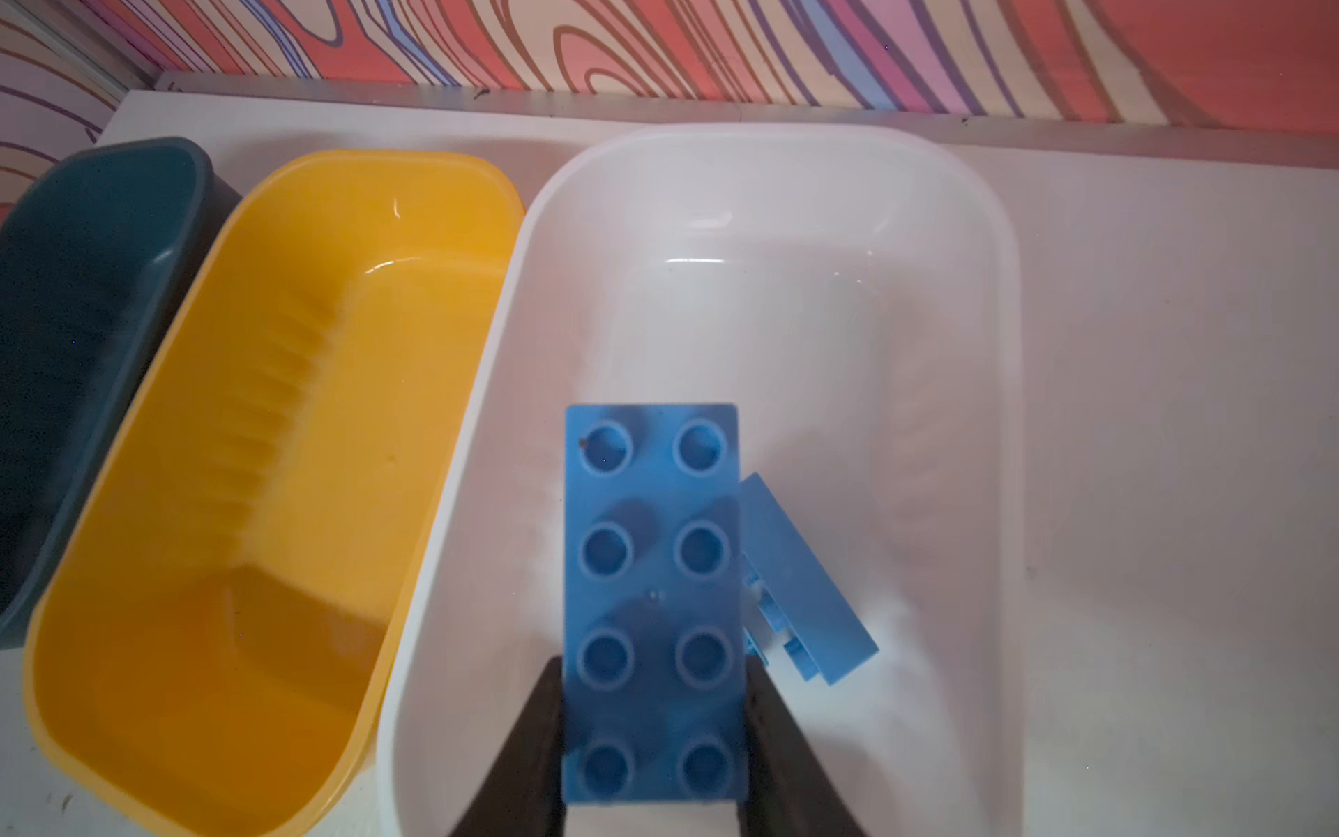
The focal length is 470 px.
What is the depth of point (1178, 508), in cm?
16.7
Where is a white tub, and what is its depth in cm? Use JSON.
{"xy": [778, 268], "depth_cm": 21.6}
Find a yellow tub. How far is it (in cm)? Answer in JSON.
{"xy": [220, 614], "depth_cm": 23.1}
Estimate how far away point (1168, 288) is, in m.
0.187
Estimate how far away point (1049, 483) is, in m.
0.177
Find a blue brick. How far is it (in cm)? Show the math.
Location: (653, 582)
Endpoints: (564, 604), (741, 603)
Size in pixels = √((741 - 564)² + (604 - 603)²) = 177 px
Physical size ≈ 3.0 cm
Distance from the camera = focal length × physical size / size in pixels = 470 × 3.0 / 177 = 8.0 cm
